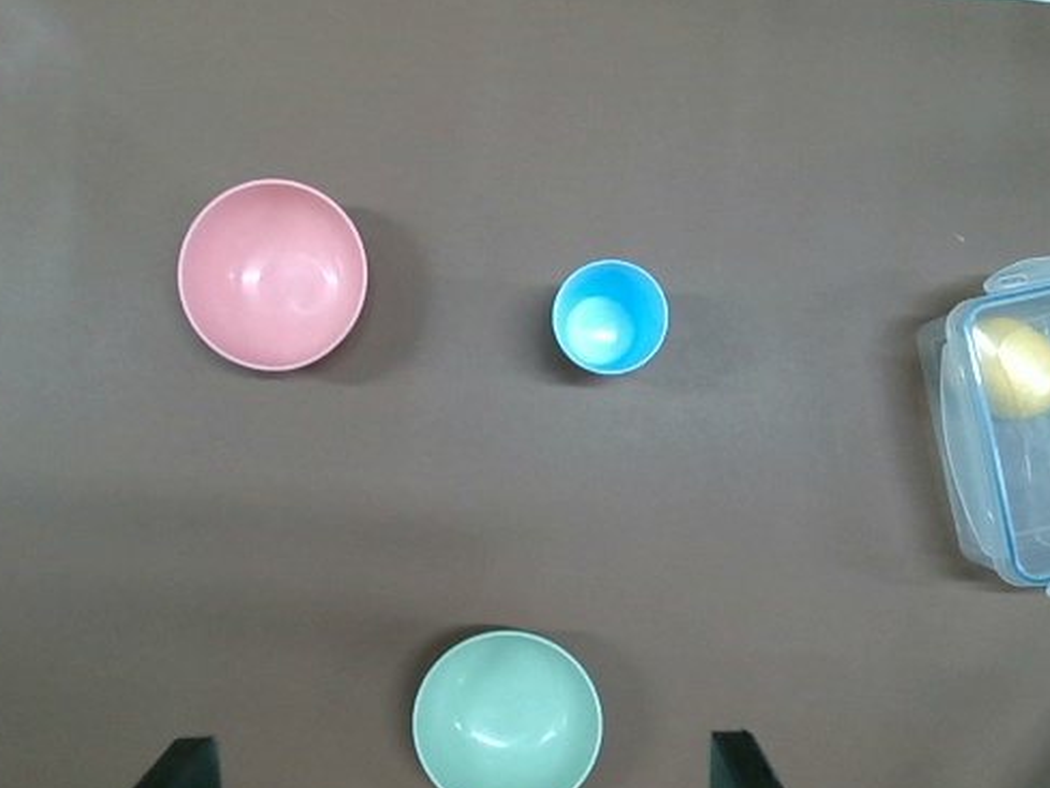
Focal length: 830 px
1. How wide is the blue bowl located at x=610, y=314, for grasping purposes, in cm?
about 8.1cm
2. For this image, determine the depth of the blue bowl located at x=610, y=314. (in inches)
about 24.6in
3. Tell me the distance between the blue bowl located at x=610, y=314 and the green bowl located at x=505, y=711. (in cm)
about 31.0cm
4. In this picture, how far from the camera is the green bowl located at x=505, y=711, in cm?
about 62.9cm
